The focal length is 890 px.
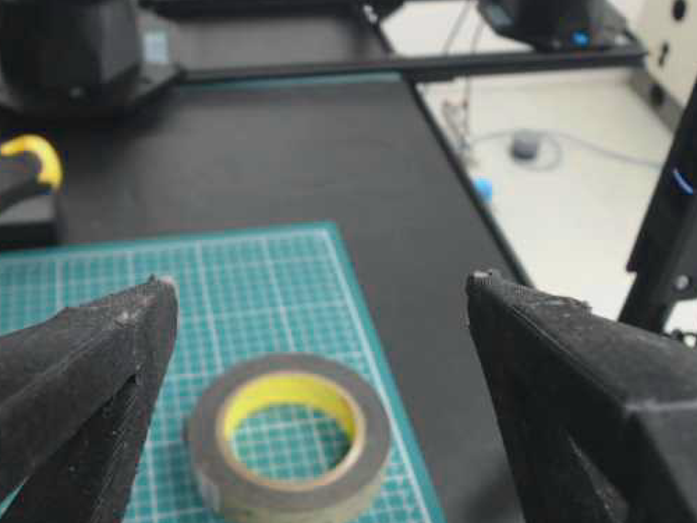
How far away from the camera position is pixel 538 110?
231.7 cm

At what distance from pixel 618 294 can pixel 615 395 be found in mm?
1785

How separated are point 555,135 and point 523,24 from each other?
52.94 inches

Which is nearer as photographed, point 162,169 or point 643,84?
point 162,169

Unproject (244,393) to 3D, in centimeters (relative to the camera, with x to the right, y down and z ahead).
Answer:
(-6.3, 8.0, 53.9)

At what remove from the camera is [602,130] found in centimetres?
227.1

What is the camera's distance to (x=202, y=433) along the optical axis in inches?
20.12

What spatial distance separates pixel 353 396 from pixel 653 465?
45.6 cm

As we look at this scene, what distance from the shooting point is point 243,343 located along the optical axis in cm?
59.8

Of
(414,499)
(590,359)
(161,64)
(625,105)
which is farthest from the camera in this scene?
(625,105)

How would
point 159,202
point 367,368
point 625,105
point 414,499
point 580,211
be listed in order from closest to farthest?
point 414,499 → point 367,368 → point 159,202 → point 580,211 → point 625,105

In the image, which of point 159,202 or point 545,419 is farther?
point 159,202

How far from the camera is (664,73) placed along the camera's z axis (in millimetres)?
2266

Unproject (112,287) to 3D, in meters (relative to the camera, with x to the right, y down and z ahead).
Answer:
(-0.167, 0.019, 0.627)

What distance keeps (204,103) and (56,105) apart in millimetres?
131

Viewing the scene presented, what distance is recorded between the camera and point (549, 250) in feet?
6.213

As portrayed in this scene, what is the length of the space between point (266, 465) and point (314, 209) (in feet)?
0.818

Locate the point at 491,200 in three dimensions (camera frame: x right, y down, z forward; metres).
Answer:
(0.323, -0.139, 2.009)

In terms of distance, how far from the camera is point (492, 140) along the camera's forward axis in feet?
7.190

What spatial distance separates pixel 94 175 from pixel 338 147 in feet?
0.688

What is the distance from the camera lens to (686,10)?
213.9 centimetres

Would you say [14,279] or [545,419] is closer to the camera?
[545,419]

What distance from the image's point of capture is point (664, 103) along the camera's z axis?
7.588 feet
